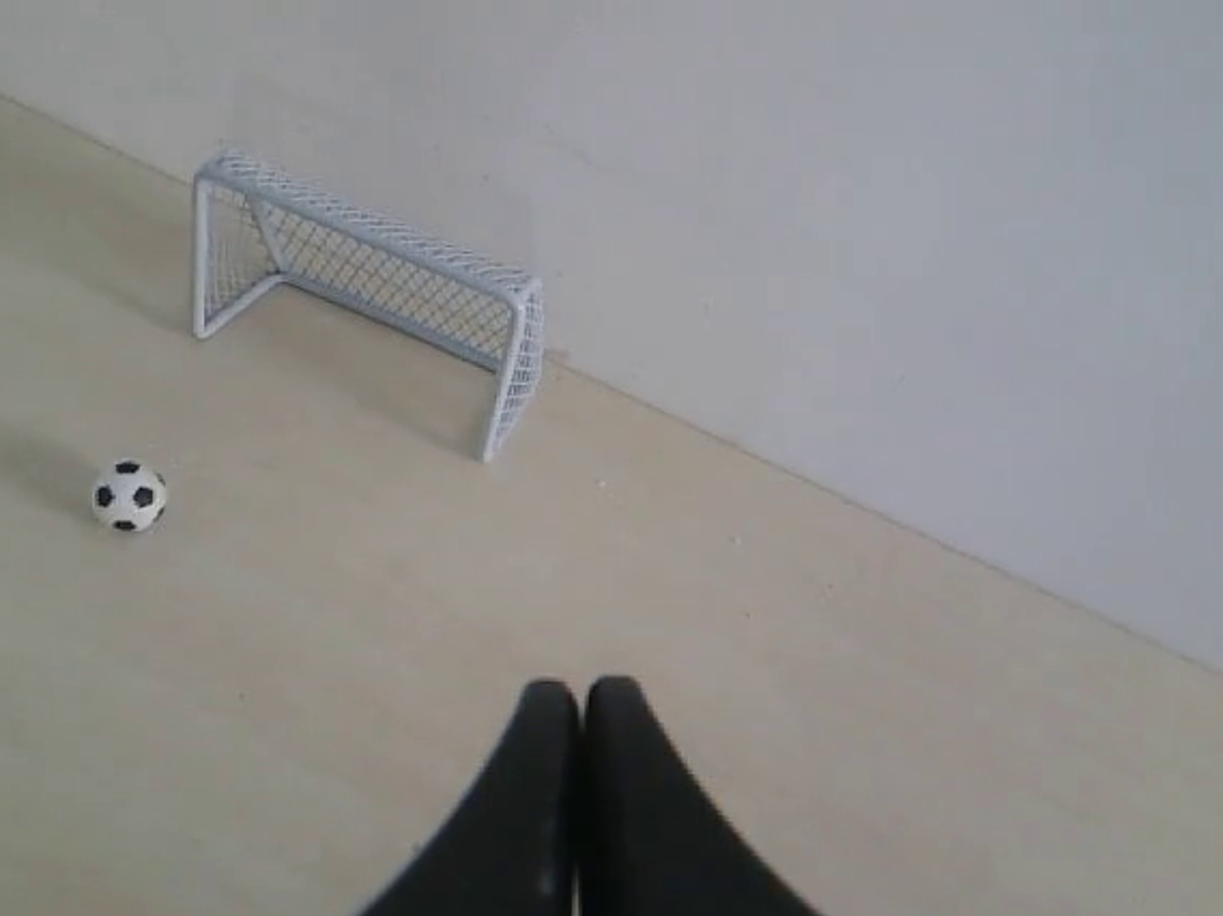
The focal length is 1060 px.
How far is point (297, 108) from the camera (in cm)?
71.4
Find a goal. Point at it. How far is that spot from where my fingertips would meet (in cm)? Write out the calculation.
Where the fingertips would meet: pixel (587, 754), depth ≈ 12.0 cm
Goal: pixel (267, 226), depth ≈ 69.5 cm
Forward = object depth − fingertip depth = 69.5 − 12.0 = 57.5 cm
Right of the fingertips ≈ -21.2 cm
Down from the fingertips ≈ -19.2 cm
Distance = √(forward² + right² + down²) = √(57.5² + (-21.2)² + (-19.2)²) = 64.2 cm
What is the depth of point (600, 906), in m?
0.092
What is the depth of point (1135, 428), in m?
0.606
